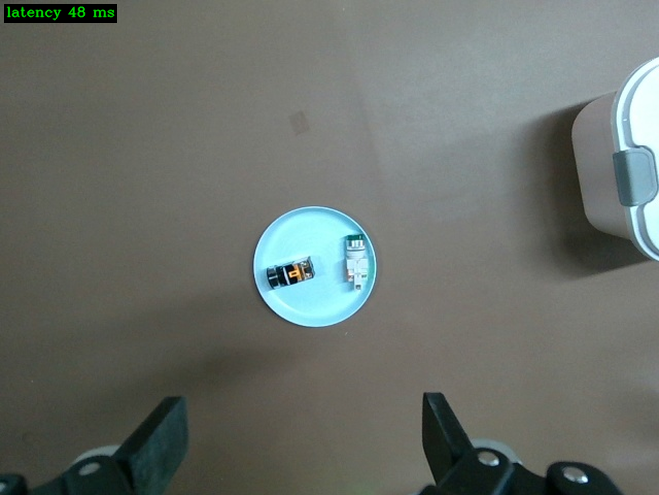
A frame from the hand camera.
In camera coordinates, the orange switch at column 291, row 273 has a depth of 59.7 cm.
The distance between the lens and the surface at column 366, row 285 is 60.9 cm.
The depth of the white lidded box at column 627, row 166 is 44.3 cm.
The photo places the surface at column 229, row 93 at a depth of 57.9 cm.
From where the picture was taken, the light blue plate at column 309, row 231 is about 60.8 cm away.
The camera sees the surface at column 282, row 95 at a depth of 57.9 cm.
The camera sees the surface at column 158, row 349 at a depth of 64.0 cm.
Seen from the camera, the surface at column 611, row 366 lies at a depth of 63.9 cm.
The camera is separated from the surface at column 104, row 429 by 66.3 cm.
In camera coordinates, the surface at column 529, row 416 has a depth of 65.3 cm.
